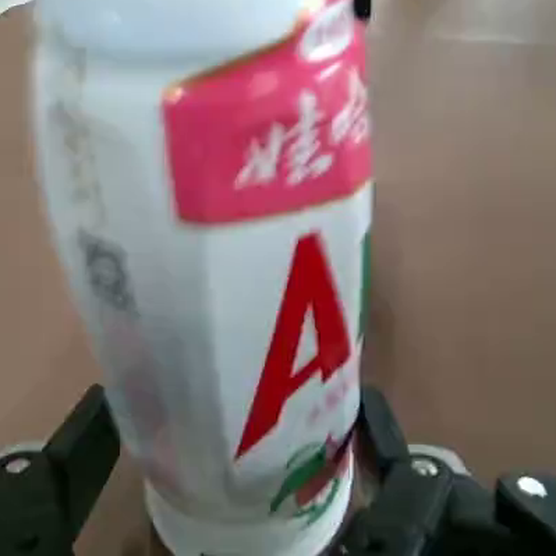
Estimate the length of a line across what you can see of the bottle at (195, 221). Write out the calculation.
Actual size ≈ 5.3 cm
Edges: (50, 221), (369, 221)
Size in pixels = 369 − 50 = 319 px
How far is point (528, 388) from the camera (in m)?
0.21
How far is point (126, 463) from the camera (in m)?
0.19
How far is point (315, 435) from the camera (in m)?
0.11
